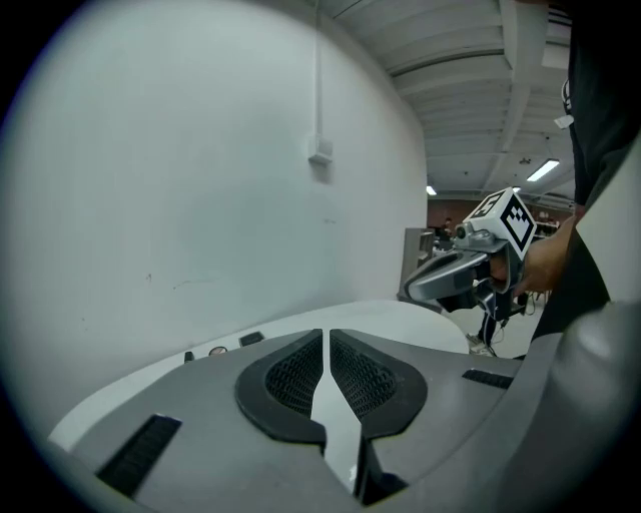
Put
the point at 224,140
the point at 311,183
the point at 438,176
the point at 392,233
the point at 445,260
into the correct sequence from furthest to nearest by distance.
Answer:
the point at 438,176
the point at 392,233
the point at 311,183
the point at 224,140
the point at 445,260

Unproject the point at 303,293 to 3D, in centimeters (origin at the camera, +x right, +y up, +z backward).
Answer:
(-7.4, -14.1, -56.7)

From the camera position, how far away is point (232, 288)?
38.7cm

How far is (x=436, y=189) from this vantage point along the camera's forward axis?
4213 mm

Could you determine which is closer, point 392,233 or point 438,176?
point 392,233

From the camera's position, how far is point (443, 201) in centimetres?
424.5

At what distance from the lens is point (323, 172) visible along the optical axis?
537mm

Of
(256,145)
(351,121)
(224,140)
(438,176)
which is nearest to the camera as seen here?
(224,140)

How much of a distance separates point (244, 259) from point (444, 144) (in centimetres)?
332.4

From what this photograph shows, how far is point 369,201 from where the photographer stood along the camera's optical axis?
0.776 metres

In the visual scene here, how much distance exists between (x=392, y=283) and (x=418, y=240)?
1.416 ft

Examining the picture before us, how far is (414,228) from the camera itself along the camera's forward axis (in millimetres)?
1193

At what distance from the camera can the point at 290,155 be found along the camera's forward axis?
0.439 meters

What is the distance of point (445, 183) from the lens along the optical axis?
11.805 ft

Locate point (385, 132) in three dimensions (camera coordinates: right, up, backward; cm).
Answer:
(42.0, 84.3, -81.7)

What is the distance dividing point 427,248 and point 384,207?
41.08 inches

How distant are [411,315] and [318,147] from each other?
0.679 m

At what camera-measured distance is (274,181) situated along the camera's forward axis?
0.423 m

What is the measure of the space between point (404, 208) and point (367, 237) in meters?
0.649

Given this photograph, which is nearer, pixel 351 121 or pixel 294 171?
pixel 294 171

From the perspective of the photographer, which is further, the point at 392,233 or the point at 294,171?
the point at 392,233

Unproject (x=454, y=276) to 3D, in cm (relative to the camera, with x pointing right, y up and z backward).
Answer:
(14.6, -2.2, -13.7)

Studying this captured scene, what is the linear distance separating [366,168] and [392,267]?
75.9cm
